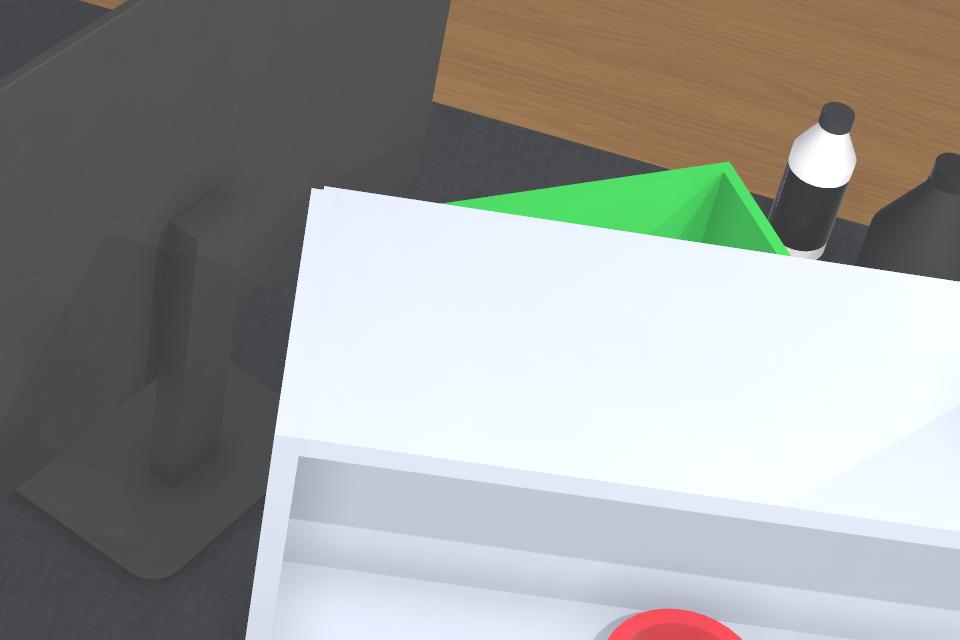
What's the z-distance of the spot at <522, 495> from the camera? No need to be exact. Estimated at 131 centimeters.
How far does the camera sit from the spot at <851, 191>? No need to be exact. The depth is 339 centimeters.
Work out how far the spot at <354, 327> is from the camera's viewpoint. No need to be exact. 109 centimeters.
